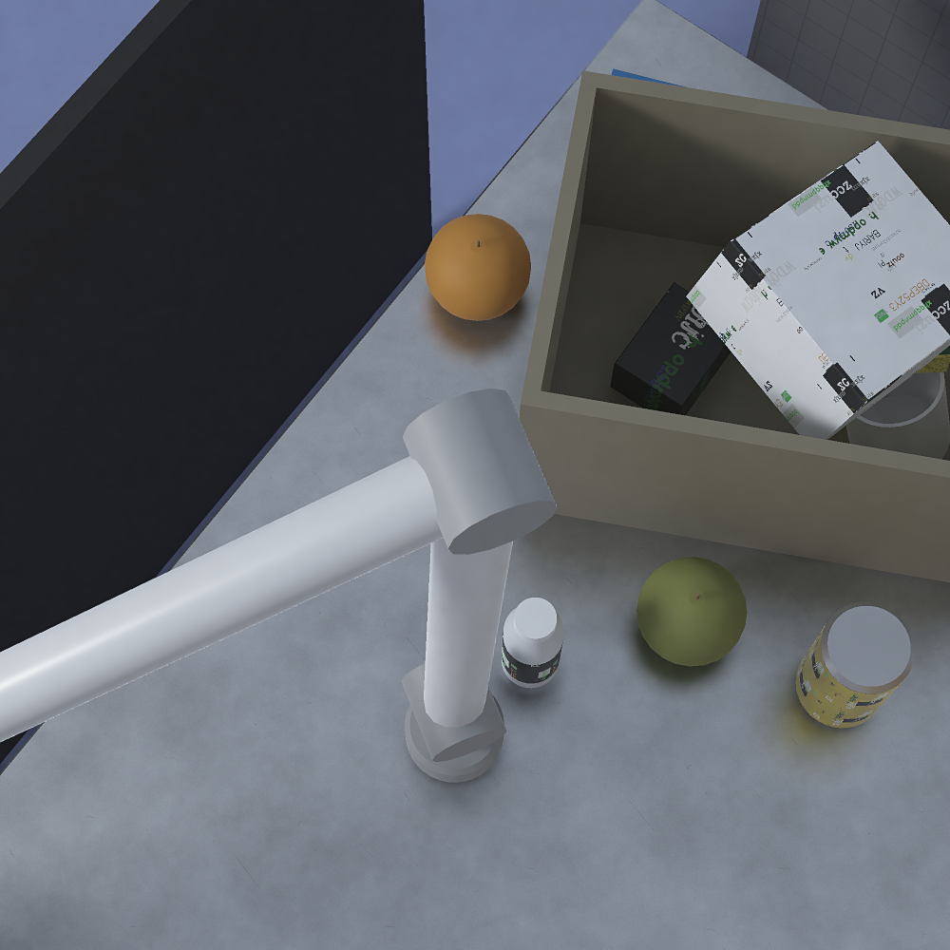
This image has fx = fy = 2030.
Question: Can you tell how far point (x=657, y=154) is from the camera? No need to be exact. Use a full sentence.
Answer: The camera sees point (x=657, y=154) at a depth of 1.5 m.

Question: How much more distant than the can located at (x=855, y=664) is point (x=415, y=262)? No need to be exact. Use a full sentence.
Answer: Relative to the can located at (x=855, y=664), point (x=415, y=262) is further back by 1.1 m.

Question: distance camera the box located at (x=670, y=357)
No need to be exact. Use a full sentence.
Answer: From where the picture was taken, the box located at (x=670, y=357) is about 1.6 m away.

Question: is point (x=655, y=729) more distant from the lens than point (x=320, y=527)
Reply YES or NO.
Answer: YES

Question: How far is the bottle located at (x=532, y=643) from me, looking through this camera? No need to be exact. Use a full sentence.
Answer: The bottle located at (x=532, y=643) is at a depth of 1.4 m.

Question: Is point (x=464, y=560) less than 2 m away from where the picture was taken? Reply YES or NO.
Answer: YES

Question: Find the depth of point (x=750, y=346). No need to be exact. Use a full sentence.
Answer: Seen from the camera, point (x=750, y=346) lies at a depth of 1.4 m.

Question: how far away is the bottle located at (x=532, y=643) from the can located at (x=855, y=664)
No need to be exact. Use a full sentence.
Answer: The actual distance between the can located at (x=855, y=664) and the bottle located at (x=532, y=643) is close to 0.2 m.

